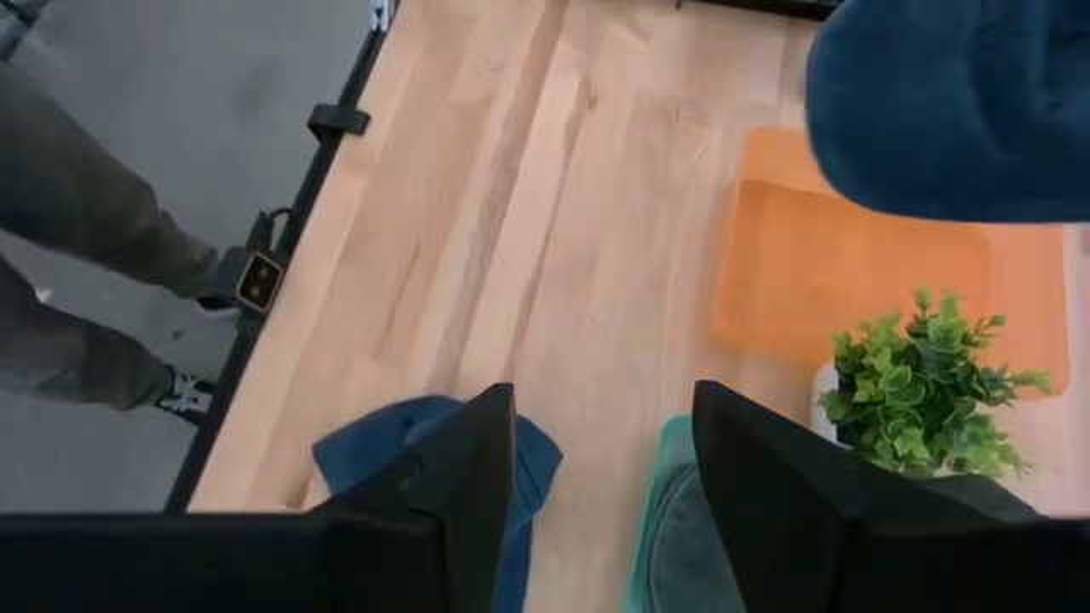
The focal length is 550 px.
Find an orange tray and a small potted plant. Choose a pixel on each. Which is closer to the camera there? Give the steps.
Orange tray: pixel (826, 263), depth ~ 49.6 cm
Small potted plant: pixel (910, 397), depth ~ 32.4 cm
Comparison: 32.4 < 49.6
Answer: small potted plant
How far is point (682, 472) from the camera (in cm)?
40.7
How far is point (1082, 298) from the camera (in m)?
0.474
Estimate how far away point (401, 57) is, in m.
0.589
